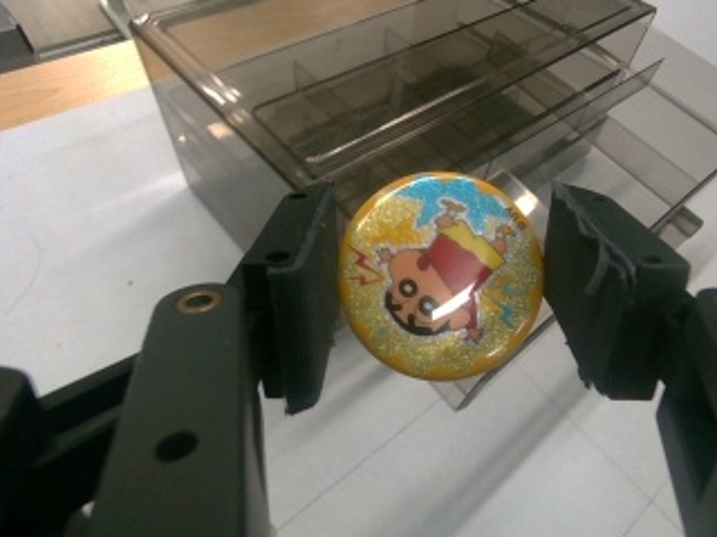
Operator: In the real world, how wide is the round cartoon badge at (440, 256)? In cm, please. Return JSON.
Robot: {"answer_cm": 4.0}
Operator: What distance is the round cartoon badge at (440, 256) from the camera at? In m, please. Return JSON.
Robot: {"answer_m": 0.093}
